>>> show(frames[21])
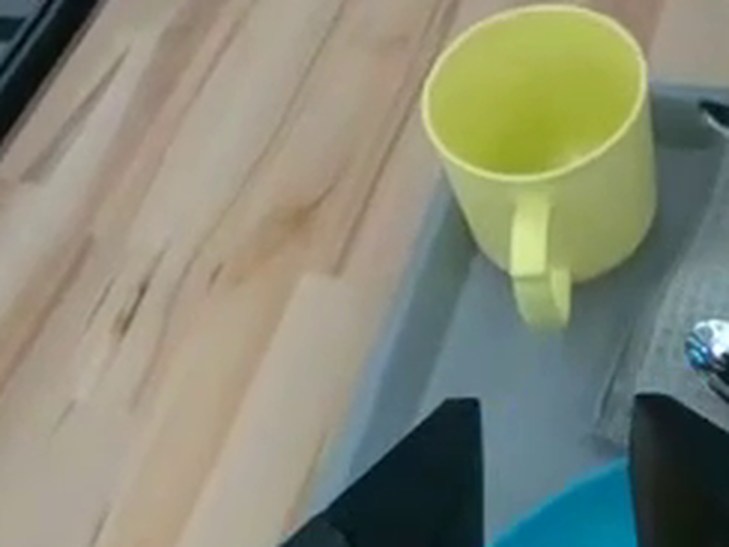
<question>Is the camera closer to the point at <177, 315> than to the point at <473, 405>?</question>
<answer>No</answer>
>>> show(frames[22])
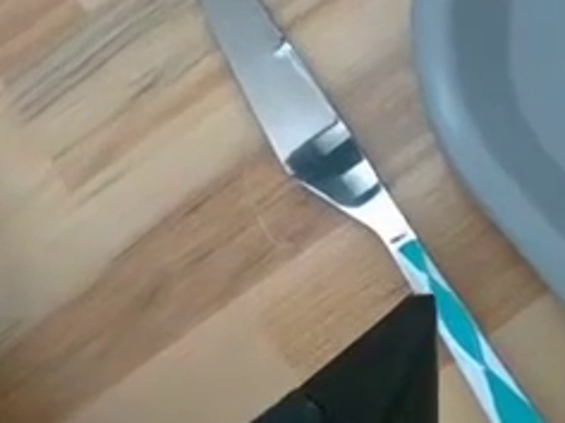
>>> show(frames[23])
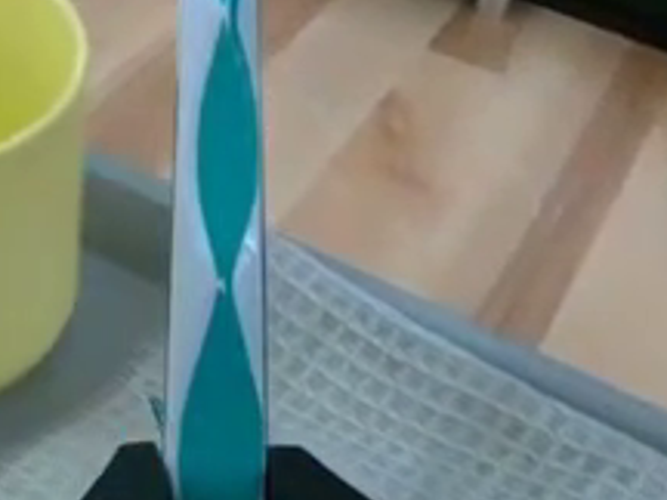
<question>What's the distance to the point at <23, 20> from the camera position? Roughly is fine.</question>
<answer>Approximately 226 mm</answer>
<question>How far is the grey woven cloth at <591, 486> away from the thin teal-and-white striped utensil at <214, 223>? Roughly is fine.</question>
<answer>Approximately 173 mm</answer>
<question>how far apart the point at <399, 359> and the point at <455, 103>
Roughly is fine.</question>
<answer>Approximately 157 mm</answer>
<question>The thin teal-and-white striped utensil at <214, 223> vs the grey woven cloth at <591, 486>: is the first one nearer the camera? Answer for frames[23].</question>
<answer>Yes</answer>
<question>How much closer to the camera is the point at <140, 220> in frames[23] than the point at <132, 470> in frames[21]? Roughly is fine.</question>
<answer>164 mm</answer>
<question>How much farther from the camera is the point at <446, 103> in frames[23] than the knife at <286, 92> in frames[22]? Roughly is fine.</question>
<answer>187 mm</answer>
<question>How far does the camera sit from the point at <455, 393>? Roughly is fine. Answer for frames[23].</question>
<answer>Approximately 258 mm</answer>
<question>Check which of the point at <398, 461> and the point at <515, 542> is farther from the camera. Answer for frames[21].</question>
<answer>The point at <515, 542></answer>
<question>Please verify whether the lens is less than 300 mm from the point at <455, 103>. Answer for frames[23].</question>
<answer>No</answer>
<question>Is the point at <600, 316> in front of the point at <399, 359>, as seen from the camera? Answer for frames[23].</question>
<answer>No</answer>
